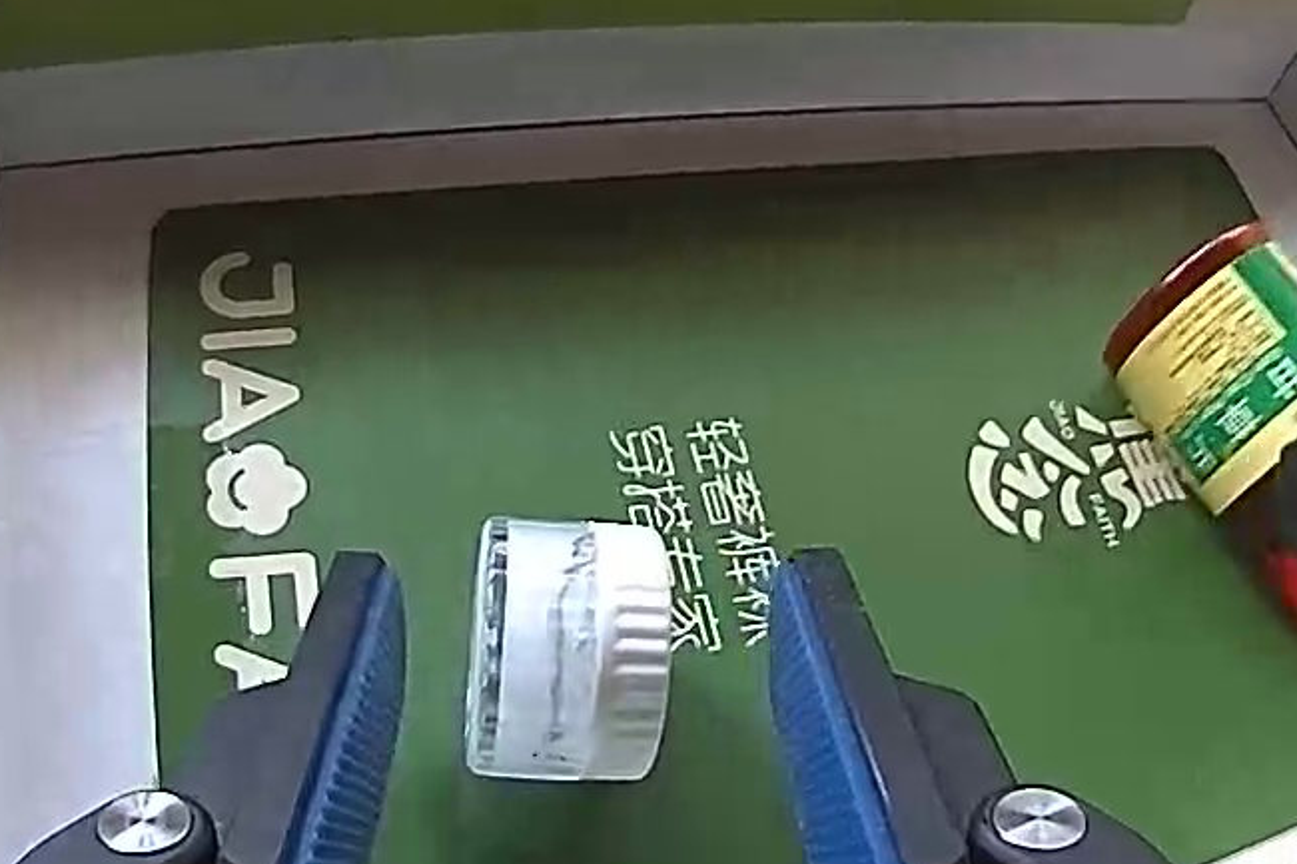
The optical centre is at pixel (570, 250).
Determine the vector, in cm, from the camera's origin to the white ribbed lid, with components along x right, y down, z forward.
(0.0, 3.6, 11.1)
